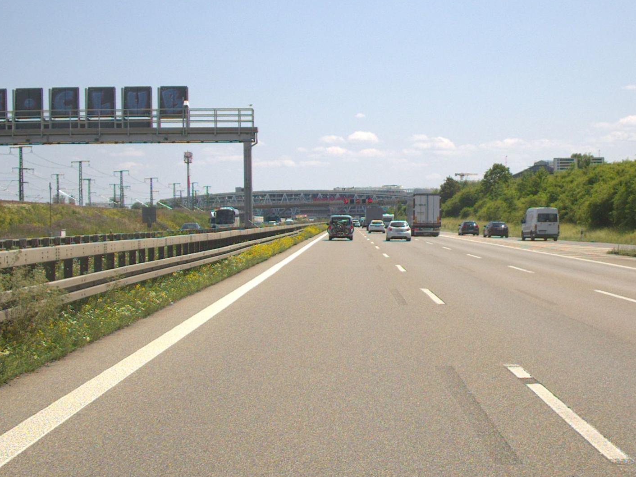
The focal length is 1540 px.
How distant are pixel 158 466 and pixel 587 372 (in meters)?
6.78

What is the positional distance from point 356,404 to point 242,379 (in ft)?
7.00

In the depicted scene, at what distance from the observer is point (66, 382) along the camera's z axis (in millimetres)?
14274

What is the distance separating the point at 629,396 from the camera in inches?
523

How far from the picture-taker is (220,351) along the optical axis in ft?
57.5

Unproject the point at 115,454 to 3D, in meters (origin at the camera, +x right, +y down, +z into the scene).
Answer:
(-1.29, 1.37, 9.92)

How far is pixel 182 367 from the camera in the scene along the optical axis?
1557 cm

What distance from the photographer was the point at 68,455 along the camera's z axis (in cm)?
1000

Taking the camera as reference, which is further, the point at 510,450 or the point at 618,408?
the point at 618,408

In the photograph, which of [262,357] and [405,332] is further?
[405,332]

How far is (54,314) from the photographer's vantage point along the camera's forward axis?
17087 millimetres

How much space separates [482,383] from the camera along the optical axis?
46.7ft

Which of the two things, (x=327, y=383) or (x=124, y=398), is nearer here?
(x=124, y=398)

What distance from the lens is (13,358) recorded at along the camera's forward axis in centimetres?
1396

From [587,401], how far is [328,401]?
2.16 meters

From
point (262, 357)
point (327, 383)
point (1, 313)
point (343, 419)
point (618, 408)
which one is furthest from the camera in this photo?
point (262, 357)

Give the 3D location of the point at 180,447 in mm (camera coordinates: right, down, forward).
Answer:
(-908, 1378, 10266)

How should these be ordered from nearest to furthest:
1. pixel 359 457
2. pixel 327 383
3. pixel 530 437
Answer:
pixel 359 457 → pixel 530 437 → pixel 327 383

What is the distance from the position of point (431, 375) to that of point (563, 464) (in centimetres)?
522

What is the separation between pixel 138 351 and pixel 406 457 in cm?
799

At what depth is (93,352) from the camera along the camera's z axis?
56.7ft

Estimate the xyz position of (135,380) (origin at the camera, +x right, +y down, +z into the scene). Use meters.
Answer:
(-1.69, 1.31, 14.42)

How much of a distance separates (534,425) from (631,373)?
14.0ft
